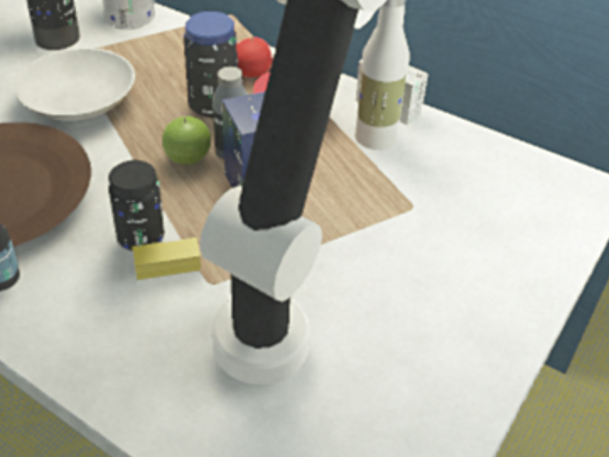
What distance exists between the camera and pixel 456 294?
2.962 feet

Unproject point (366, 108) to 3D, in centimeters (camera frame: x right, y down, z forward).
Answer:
(8.4, -16.2, 104.1)

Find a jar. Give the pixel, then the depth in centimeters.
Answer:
(135,204), 86.5 centimeters

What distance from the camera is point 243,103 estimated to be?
94.1 centimetres

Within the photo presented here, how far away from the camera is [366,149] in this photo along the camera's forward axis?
1083 mm

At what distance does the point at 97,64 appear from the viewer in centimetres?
117.1

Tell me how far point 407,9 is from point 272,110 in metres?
0.848

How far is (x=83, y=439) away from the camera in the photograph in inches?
62.17

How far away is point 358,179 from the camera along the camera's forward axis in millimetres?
1036

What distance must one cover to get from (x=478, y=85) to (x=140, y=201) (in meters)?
0.787

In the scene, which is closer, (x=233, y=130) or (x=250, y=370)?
(x=250, y=370)

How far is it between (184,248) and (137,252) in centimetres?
5.5

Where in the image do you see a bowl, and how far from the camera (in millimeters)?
[75,83], 1162 millimeters

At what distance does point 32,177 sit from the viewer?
100.6 centimetres

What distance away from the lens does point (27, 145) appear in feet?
3.426

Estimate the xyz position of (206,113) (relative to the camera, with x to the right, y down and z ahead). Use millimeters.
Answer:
(-142, -167, 1108)

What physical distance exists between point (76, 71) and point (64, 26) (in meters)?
0.100
